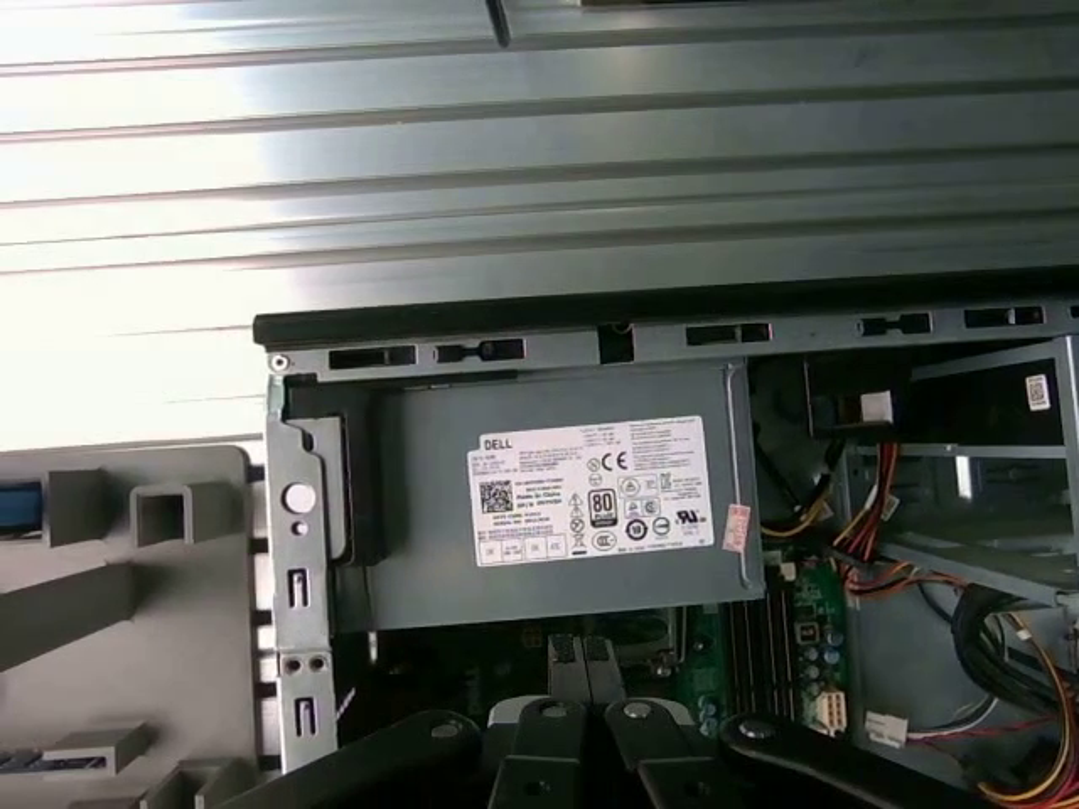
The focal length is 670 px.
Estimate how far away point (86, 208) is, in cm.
37.4
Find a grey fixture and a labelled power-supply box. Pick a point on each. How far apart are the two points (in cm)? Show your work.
Grey fixture: pixel (118, 575), depth: about 34.9 cm
Labelled power-supply box: pixel (557, 508), depth: about 21.6 cm
Difference in the image plane: about 23.5 cm
Depth difference = 34.9 - 21.6 = 13.3 cm
Straight-line distance = sqrt(difference in the image plane^2 + depth difference^2) = sqrt(23.5^2 + 13.3^2) = 27.0 cm
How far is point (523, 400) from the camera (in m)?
0.22
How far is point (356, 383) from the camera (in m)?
0.21
